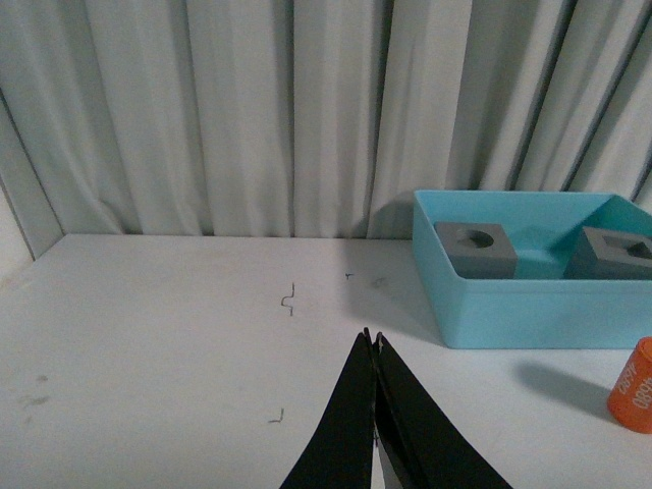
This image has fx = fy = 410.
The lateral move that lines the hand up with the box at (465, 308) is 13 centimeters right.
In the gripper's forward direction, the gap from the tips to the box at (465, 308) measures 25 centimeters.
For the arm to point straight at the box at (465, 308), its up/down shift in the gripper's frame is 19 centimeters down.
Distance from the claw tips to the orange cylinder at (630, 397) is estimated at 40 centimeters.
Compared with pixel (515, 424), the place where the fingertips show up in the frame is higher.
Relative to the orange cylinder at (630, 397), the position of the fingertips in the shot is higher.
